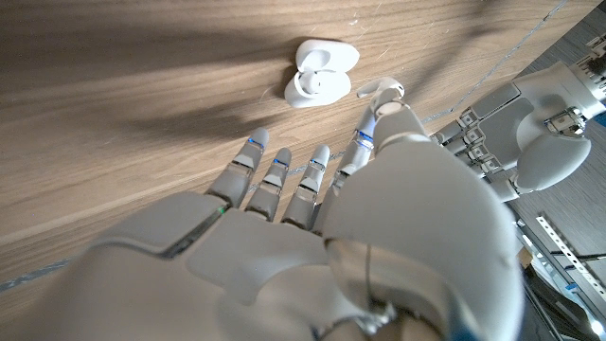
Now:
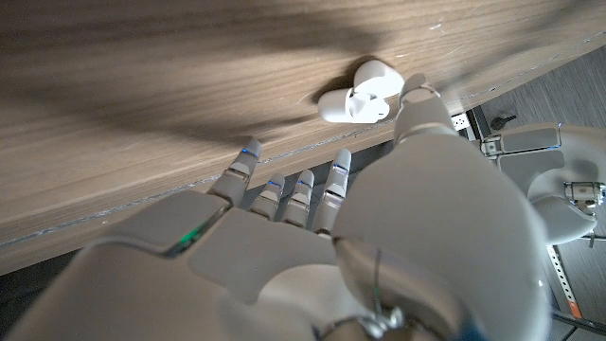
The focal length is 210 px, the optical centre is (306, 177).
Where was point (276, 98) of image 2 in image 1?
[237, 91]
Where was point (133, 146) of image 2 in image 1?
[112, 140]
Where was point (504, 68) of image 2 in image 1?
[447, 82]
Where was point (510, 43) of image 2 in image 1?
[434, 49]
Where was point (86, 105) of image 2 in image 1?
[70, 76]
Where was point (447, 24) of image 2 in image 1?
[362, 20]
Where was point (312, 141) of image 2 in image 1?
[292, 163]
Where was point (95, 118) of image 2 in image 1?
[77, 95]
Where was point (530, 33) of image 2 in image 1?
[446, 40]
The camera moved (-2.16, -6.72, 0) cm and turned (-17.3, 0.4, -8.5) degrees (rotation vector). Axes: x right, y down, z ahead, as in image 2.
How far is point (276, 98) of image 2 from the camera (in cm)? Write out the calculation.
Same point in image 1: (237, 91)
Lens distortion: small
With the camera's turn undone = (237, 91) rotated by (17.3, -0.4, 8.5) degrees = (242, -9)
Parallax in y = -9 - 98 = -107 px
Pixels from centre = -9 - 177 = -186 px
Depth = (focal length · move down - pixels from centre · move ahead) / parallax = (210 · (-6.72) - (-186) · 0) / (-107) = (-1411.2 - 0) / (-107) = -1411.2 / (-107) = 13.2 cm
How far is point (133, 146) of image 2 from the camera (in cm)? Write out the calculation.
Same point in image 1: (112, 140)
Lens distortion: small
With the camera's turn undone = (112, 140) rotated by (17.3, -0.4, 8.5) degrees = (97, 34)
Parallax in y = 34 - 146 = -112 px
Pixels from centre = 34 - 177 = -143 px
Depth = (focal length · move down - pixels from centre · move ahead) / parallax = (210 · (-6.72) - (-143) · 0) / (-112) = (-1411.2 - 0) / (-112) = -1411.2 / (-112) = 12.6 cm
